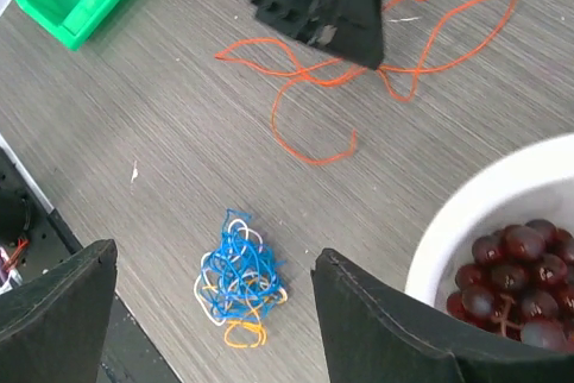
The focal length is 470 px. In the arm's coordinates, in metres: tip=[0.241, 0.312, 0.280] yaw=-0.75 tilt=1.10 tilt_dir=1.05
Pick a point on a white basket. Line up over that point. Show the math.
White basket: pixel (548, 180)
Where the gripper would land: (350, 269)
Gap right in the image: about 0.117 m
Gap up in the image: about 0.038 m
Image right, in the arm's axes = (cos(yaw), sin(yaw)) = (cos(-0.75), sin(-0.75)) = (0.732, -0.682)
Image up, in the arm's axes = (-sin(yaw), cos(yaw)) = (0.682, 0.732)
Move = gap right * image right + gap up * image up = 0.117 * (0.732, -0.682) + 0.038 * (0.682, 0.732) = (0.112, -0.052) m
Goal = tip + move = (0.241, 0.312) + (0.112, -0.052) = (0.353, 0.260) m
Distance to move = sqrt(0.112^2 + (-0.052)^2) = 0.123 m
Already lined up (within 0.02 m)? 0.123 >= 0.02, so no
